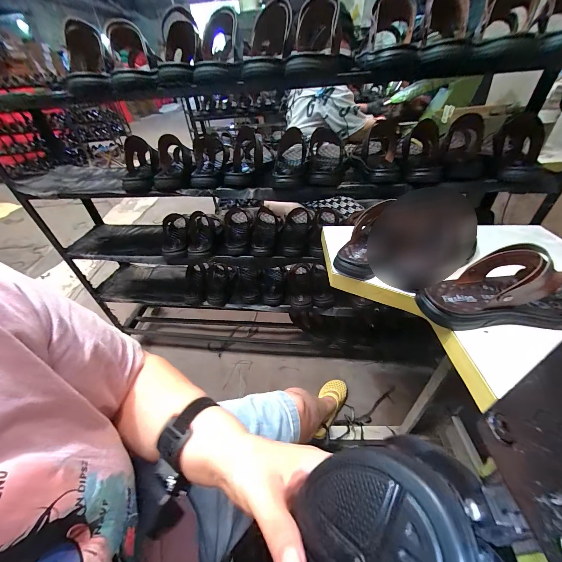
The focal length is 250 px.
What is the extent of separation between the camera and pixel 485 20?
50.6cm

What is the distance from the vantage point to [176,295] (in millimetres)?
1041

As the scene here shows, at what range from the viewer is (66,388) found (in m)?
0.209

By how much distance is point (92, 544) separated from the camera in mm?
180

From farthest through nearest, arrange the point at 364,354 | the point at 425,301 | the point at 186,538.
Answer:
the point at 364,354 → the point at 425,301 → the point at 186,538

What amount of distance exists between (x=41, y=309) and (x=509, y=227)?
859mm

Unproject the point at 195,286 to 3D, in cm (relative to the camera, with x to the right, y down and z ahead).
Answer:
(-36.3, 2.4, 107.8)

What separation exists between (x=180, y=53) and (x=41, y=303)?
755 millimetres

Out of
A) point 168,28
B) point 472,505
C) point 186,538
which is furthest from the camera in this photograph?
point 168,28

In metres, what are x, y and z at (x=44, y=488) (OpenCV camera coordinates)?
(-0.156, 0.137, 0.167)

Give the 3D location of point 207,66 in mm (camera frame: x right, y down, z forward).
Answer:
(-144, -423, 498)

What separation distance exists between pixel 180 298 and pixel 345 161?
786mm

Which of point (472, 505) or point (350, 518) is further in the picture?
point (350, 518)

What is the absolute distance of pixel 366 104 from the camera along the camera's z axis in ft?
4.626

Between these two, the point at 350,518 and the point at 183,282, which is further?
the point at 183,282

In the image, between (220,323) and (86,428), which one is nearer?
(86,428)

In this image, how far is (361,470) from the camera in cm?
14.2

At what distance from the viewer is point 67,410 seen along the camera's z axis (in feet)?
0.687

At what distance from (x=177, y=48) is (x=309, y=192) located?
19.76 inches

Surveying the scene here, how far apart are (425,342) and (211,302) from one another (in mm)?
826

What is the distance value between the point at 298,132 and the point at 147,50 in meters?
0.389

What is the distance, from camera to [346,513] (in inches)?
5.48

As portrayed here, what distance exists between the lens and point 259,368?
118.8 cm
